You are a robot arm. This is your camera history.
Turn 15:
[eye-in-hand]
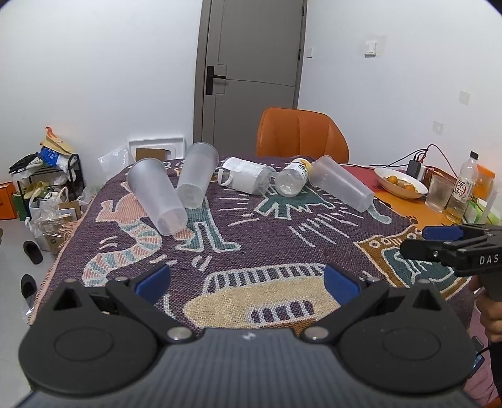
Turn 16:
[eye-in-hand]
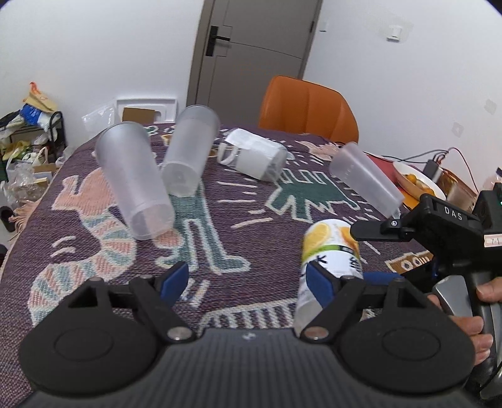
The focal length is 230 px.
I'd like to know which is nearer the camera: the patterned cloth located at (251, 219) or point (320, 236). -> Point (320, 236)
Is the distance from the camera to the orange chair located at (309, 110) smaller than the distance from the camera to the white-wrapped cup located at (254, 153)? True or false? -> False
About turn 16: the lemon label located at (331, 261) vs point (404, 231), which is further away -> The lemon label located at (331, 261)
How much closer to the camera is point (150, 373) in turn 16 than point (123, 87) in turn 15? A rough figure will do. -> 137 cm
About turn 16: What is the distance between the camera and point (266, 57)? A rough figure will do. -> About 149 cm
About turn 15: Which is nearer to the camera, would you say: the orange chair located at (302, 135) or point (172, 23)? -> The orange chair located at (302, 135)
